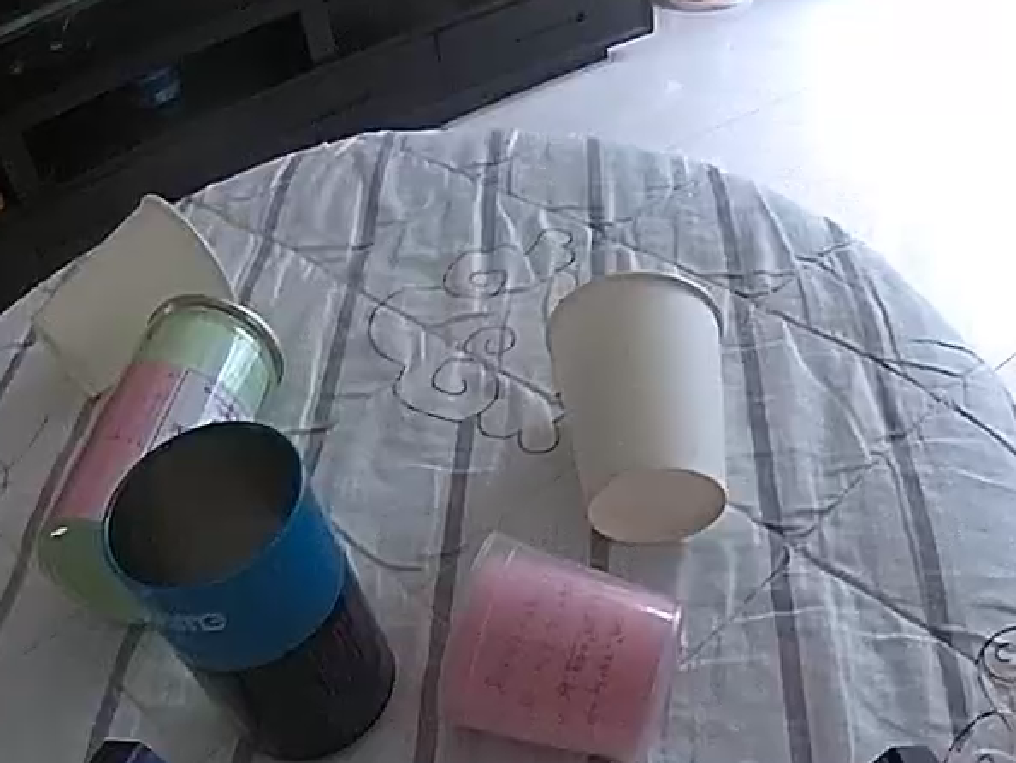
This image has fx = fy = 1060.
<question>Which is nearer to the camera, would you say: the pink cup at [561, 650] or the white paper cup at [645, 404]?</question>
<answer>The pink cup, it seems.</answer>
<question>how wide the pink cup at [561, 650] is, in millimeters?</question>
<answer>That'd be about 69 mm.</answer>
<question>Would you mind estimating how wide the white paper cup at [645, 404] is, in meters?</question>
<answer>Maybe 0.062 m.</answer>
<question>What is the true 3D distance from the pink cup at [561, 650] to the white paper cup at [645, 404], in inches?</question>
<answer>Close to 4.2 in.</answer>
